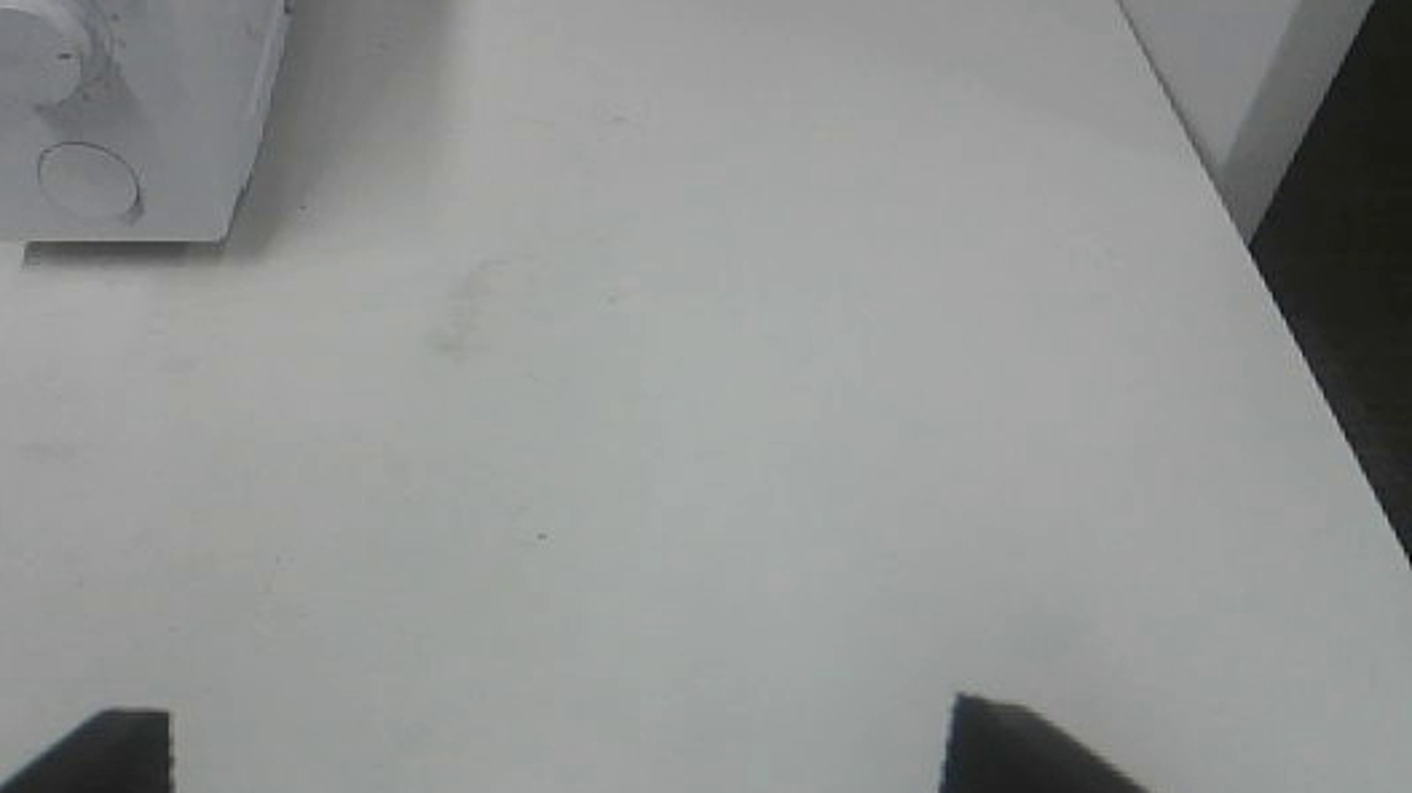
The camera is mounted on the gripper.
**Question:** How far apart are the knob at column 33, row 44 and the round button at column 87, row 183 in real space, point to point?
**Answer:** 2.7 inches.

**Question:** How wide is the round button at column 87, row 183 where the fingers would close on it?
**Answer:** 1.4 inches.

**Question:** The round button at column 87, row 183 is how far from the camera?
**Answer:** 19.5 inches.

